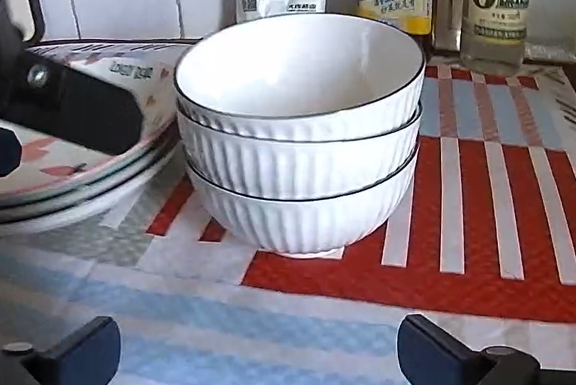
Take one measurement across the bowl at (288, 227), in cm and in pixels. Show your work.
Physical span ≈ 9.0 cm
Edge pixels: (207, 210), (400, 201)
Span in pixels = sqrt((400 - 207)^2 + (210 - 201)^2) = 193 px
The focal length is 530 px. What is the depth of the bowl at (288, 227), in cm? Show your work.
Depth = focal length * physical span / span in pixels = 530 * 9.0 / 193 = 24.7 cm
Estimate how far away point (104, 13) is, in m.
0.61
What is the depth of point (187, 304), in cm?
25.4
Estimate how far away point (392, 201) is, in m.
0.24
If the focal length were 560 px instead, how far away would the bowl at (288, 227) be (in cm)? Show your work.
Depth = focal length * physical span / span in pixels = 560 * 9.0 / 193 = 26.1 cm
